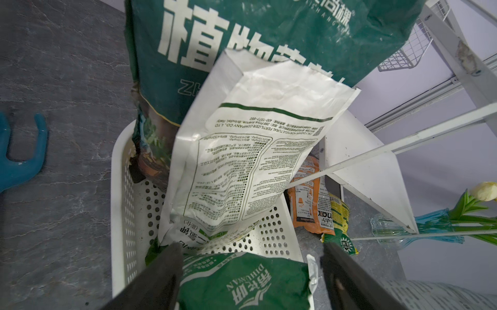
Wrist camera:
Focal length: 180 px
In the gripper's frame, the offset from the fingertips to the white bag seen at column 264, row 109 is 1.1 cm right, 5.5 cm up and 7.2 cm forward.
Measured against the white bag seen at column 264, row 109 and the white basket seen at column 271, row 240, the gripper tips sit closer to the white bag.
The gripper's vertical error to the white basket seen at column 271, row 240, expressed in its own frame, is 19.2 cm down.
